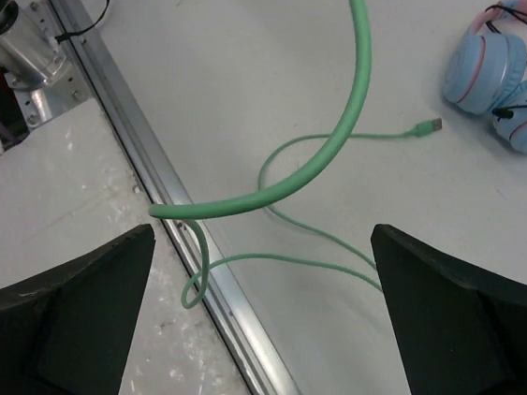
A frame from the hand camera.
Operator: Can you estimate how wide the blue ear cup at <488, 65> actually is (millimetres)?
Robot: Close to 69 millimetres.
